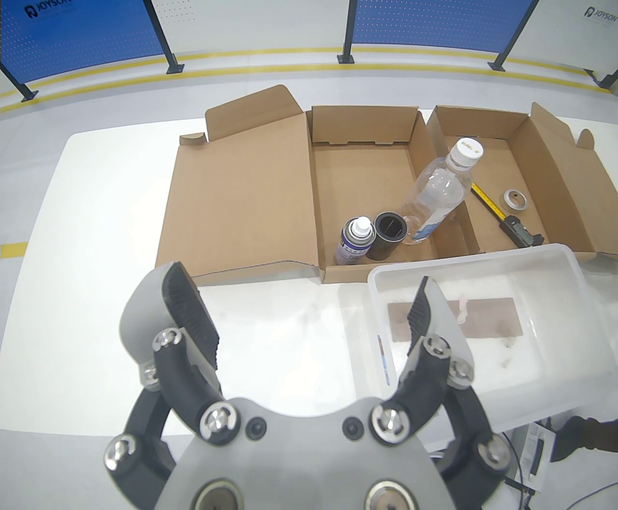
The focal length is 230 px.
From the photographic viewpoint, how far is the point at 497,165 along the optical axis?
0.463 metres

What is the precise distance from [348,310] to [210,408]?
0.314m

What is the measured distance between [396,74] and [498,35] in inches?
39.23

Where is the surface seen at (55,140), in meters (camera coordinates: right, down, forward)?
(-1.901, -0.958, 1.596)

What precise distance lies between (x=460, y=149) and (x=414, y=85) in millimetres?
2230

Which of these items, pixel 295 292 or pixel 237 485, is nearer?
pixel 237 485

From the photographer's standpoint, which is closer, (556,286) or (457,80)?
(556,286)

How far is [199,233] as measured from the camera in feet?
1.251

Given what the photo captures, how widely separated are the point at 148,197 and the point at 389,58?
2.507 meters

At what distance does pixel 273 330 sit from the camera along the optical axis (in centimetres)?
34.8

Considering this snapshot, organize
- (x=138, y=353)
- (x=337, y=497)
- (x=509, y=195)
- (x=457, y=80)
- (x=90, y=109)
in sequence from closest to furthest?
(x=337, y=497) < (x=138, y=353) < (x=509, y=195) < (x=90, y=109) < (x=457, y=80)

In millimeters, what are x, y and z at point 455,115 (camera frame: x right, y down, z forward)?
(302, -300, 440)

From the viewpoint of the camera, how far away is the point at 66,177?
44.8cm

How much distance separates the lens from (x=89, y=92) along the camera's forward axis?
5.880 feet

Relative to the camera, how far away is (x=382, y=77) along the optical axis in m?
1.869

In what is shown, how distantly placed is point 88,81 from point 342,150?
8.941ft

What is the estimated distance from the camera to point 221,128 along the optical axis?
0.445 m

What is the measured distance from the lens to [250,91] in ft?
5.911

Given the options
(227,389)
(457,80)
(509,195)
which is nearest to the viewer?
(227,389)

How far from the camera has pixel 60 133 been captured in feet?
5.323

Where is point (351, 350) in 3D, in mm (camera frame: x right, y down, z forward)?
(69, 126, 340)

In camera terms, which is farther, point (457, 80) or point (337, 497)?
point (457, 80)

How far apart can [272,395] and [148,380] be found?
0.275 metres
